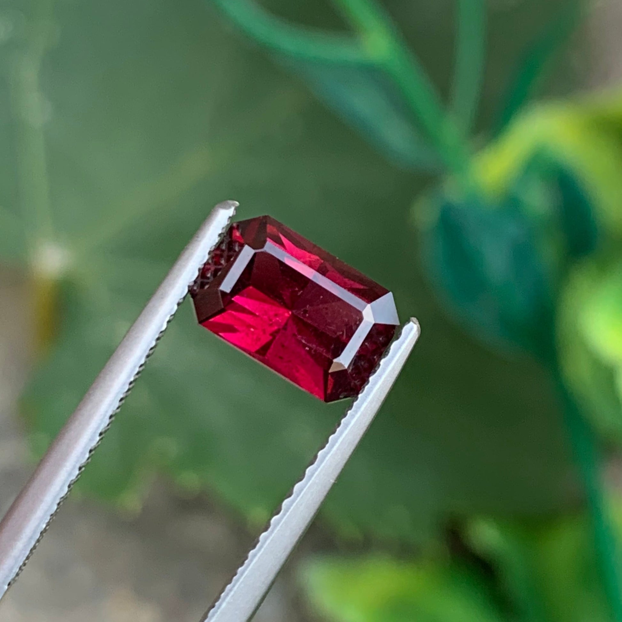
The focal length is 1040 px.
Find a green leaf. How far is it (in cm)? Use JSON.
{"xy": [491, 272], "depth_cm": 11.6}
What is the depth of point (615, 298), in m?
0.10
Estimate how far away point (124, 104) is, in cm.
14.0
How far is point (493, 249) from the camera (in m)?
0.12
